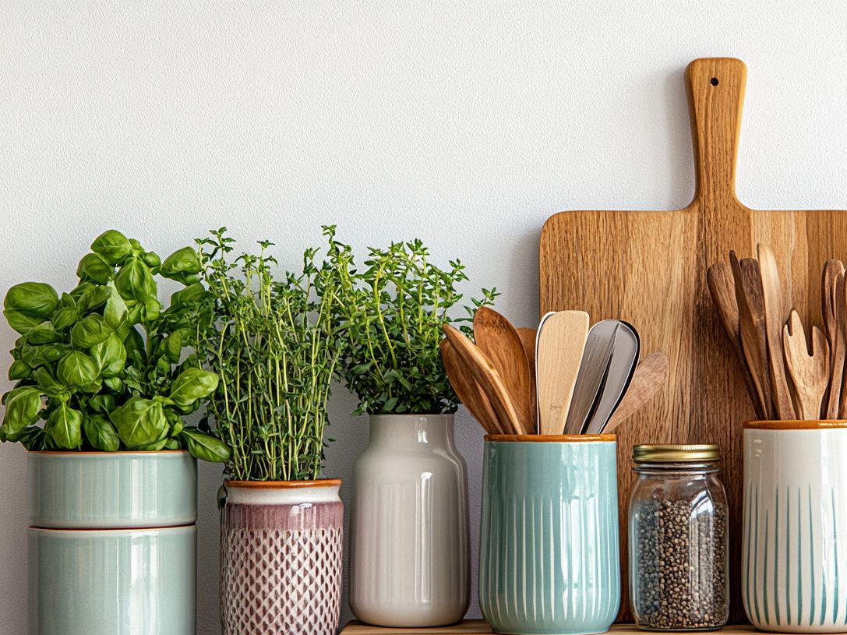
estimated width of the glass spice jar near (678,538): 73 millimetres.
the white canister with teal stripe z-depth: 1150 millimetres.
